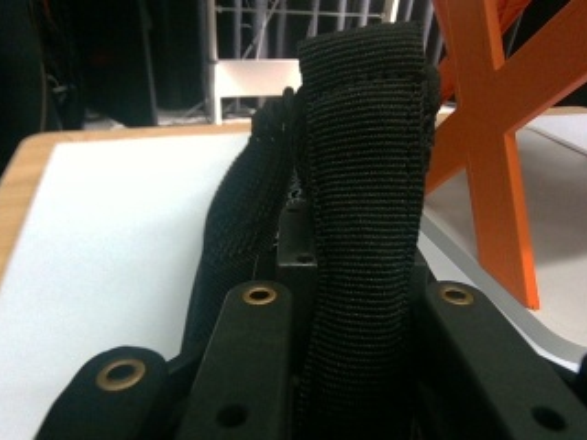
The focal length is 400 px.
Seen from the camera, the spot at pixel (149, 153) lies at a depth of 355 millimeters.
The estimated depth of the spot at pixel (371, 189) from the camera is 78 millimeters.
The spot at pixel (404, 187) lies at roughly 78 millimeters from the camera.
Of the spot at pixel (63, 228) and the spot at pixel (30, 24), the lower depth value goes to the spot at pixel (63, 228).
